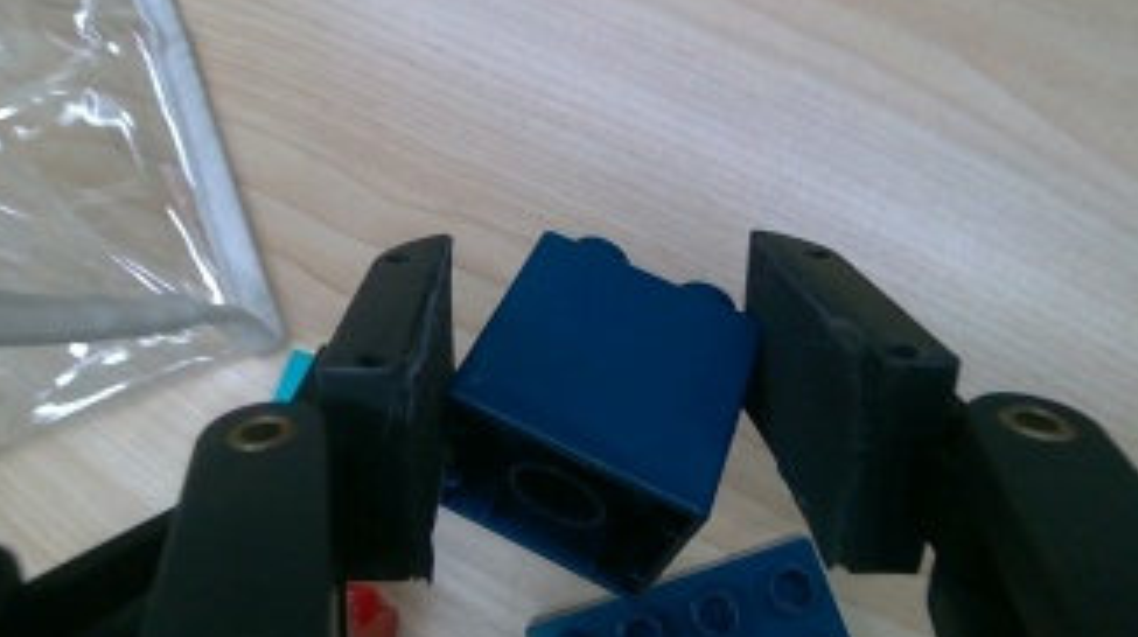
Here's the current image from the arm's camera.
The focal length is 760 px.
What is the depth value of the dark blue square toy block at (597, 397)? About 89 millimetres from the camera.
What width must the gripper clear to close on the dark blue square toy block at (597, 397)? My estimate is 32 millimetres.
